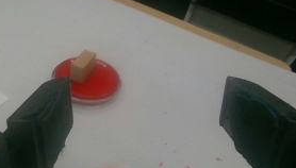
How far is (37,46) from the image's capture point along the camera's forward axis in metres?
0.306

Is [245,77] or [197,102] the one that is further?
[245,77]

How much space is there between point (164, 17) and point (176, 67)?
0.238 m

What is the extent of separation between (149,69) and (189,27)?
10.31 inches

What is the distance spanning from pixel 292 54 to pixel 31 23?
1.714m

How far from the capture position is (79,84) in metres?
0.250

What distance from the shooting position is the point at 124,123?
0.245 metres

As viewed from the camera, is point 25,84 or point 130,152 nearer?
point 130,152

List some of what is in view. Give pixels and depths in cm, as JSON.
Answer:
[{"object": "block", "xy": [83, 65], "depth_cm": 24.0}]

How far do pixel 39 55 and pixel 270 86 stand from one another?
14.28 inches

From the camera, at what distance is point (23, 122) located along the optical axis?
61 mm

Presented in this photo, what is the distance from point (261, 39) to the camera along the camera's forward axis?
1.658m

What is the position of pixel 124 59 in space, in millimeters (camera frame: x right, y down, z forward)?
(-36, -35, 338)

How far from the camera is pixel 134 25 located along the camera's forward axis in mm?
437

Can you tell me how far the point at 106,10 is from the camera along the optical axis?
46.2 centimetres

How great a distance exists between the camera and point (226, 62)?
0.426 metres

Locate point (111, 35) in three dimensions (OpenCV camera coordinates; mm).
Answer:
(-62, -81, 384)

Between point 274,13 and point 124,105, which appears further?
point 274,13
